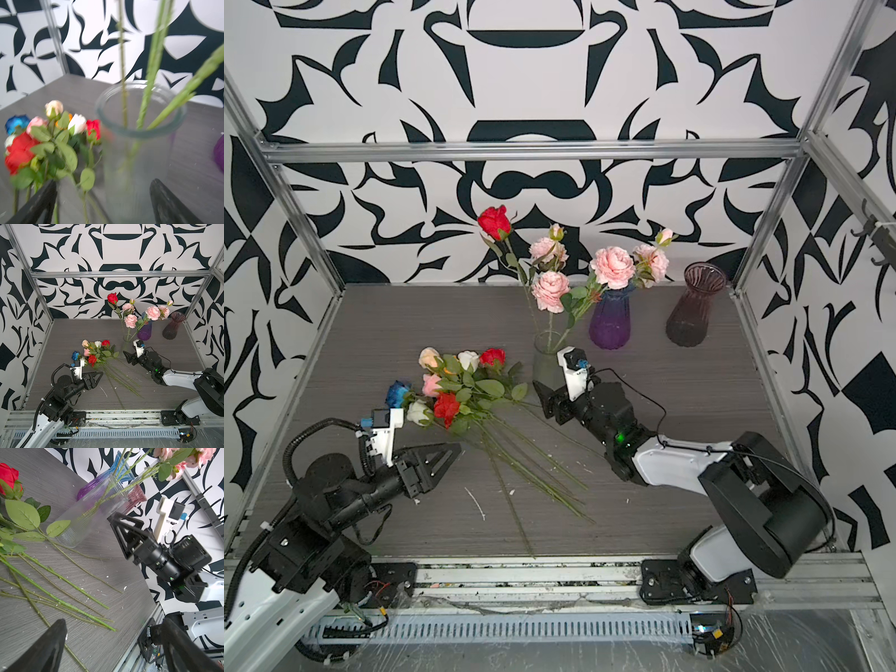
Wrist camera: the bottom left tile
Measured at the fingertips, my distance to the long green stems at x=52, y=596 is 19.0 cm.
